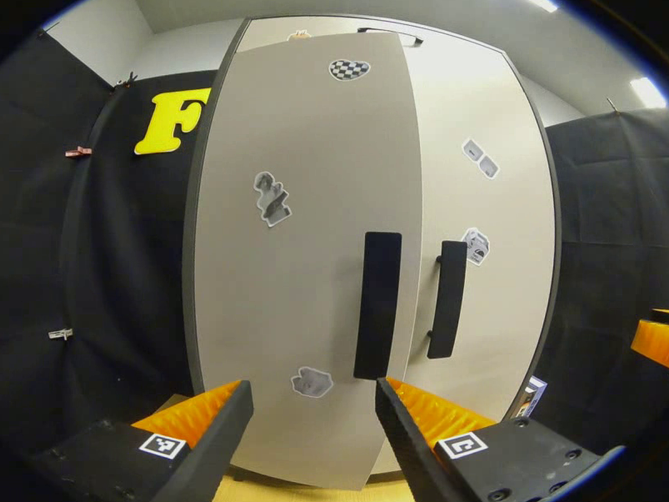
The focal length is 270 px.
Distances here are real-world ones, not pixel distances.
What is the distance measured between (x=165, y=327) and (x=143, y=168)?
61.9 cm

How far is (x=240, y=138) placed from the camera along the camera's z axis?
255 mm

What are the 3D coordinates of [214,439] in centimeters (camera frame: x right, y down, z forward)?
(-4.6, 8.5, 7.2)

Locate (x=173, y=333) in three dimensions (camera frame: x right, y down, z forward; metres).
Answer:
(-0.524, 0.305, 0.721)

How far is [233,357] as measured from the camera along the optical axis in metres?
0.253

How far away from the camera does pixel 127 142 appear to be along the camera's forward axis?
667mm

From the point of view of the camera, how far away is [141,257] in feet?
2.282

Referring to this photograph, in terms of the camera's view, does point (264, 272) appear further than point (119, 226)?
No

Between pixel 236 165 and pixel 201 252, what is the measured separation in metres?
0.111

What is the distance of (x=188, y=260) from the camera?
0.863 feet

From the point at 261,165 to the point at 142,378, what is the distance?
3.152 feet

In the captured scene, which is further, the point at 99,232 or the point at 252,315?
the point at 99,232

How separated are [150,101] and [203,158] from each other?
896 mm

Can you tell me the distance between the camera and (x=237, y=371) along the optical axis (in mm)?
252

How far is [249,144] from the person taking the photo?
0.254 meters

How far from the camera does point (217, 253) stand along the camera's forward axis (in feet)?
0.838

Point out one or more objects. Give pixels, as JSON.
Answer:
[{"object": "cabinet doors", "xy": [298, 288]}]

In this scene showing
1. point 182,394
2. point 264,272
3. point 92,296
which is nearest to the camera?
point 264,272
